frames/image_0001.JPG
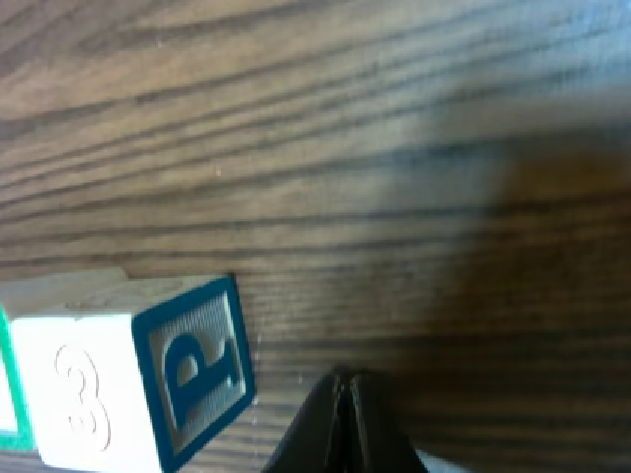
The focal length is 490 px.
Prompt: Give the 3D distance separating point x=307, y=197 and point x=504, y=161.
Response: 4 cm

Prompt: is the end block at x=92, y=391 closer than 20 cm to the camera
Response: yes

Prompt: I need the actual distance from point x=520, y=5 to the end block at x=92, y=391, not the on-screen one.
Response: 10 cm

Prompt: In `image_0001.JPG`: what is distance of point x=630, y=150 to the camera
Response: 7 cm

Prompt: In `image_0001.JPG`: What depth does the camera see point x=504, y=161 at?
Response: 8 cm

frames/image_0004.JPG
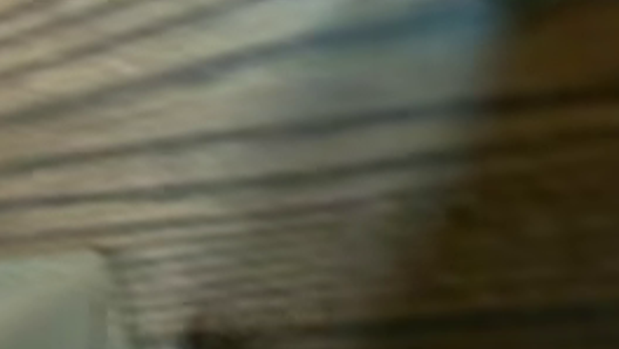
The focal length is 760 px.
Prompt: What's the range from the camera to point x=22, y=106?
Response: 10 cm

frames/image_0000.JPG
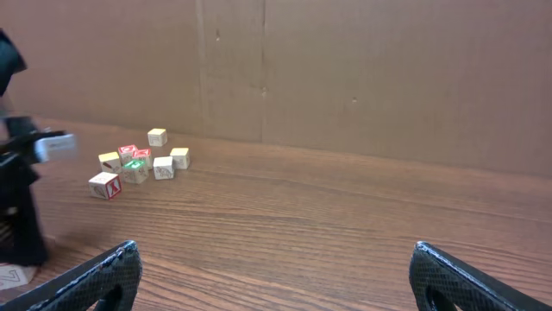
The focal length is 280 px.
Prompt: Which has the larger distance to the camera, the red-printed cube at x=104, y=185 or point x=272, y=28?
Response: point x=272, y=28

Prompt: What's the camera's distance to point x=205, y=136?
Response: 68 cm

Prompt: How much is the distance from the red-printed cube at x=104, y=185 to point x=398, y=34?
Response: 56 cm

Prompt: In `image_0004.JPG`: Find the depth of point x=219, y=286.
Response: 10 cm

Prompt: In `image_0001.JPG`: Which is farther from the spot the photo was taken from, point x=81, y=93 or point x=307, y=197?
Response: point x=81, y=93

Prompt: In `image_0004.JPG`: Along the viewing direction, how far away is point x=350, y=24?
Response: 9 cm

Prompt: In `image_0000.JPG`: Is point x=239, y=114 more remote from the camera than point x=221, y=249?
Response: yes

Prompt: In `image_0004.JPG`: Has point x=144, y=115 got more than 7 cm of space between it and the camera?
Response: yes

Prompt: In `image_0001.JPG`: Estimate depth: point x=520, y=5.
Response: 8 cm

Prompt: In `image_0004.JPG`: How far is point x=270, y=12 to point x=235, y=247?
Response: 3 cm

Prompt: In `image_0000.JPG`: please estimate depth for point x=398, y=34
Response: 50 cm

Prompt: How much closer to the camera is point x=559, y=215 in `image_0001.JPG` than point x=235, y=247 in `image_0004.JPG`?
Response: 2 cm

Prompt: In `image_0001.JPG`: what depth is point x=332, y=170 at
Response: 9 cm

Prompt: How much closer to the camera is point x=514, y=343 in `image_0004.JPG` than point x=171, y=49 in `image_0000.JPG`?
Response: 53 cm

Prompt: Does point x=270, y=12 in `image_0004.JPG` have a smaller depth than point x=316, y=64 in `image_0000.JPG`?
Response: yes

